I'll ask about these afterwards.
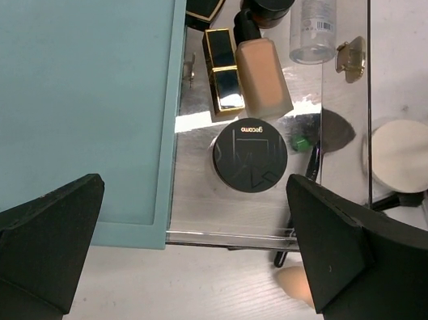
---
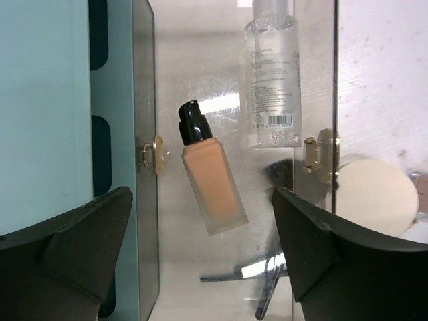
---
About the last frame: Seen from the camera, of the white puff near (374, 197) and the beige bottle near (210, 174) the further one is the white puff.
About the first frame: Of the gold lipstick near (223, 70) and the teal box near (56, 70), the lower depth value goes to the teal box.
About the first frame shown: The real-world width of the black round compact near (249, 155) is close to 6 centimetres.
